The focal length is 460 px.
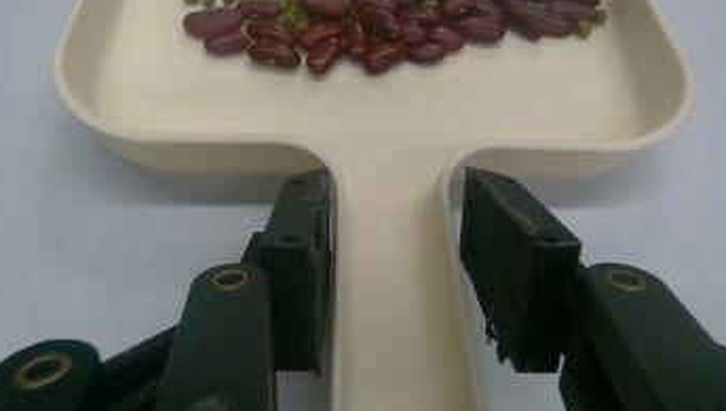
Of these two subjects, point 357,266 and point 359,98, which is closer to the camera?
point 357,266

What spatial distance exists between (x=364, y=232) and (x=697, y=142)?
112 millimetres

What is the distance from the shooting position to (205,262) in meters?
0.113

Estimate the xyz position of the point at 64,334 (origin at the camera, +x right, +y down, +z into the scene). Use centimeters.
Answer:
(-6.9, 3.0, 10.3)

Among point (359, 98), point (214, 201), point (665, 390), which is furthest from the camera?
point (359, 98)

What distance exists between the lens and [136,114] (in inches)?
4.75

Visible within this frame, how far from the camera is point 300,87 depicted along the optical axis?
14.0 centimetres

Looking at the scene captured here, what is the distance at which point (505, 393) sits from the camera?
0.099 metres

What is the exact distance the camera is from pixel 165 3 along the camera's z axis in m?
0.150

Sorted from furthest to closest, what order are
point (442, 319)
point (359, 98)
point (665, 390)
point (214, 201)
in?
point (359, 98), point (214, 201), point (442, 319), point (665, 390)

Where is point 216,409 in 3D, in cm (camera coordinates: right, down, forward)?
(-1.6, 2.2, 4.8)

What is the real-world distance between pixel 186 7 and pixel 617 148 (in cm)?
13.6

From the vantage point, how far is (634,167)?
13.4 cm

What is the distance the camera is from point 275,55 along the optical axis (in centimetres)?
14.0

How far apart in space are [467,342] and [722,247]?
0.279 ft

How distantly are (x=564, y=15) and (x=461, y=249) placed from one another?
0.351ft

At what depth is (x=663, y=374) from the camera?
53 mm

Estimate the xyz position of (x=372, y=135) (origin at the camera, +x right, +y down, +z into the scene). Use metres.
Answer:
(0.002, -0.019, 0.122)

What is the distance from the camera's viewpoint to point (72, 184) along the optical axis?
0.398 ft

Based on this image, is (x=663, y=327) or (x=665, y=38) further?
(x=665, y=38)

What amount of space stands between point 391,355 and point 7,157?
118 millimetres

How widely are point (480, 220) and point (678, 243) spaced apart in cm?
7.2

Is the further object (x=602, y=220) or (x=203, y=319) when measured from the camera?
(x=602, y=220)
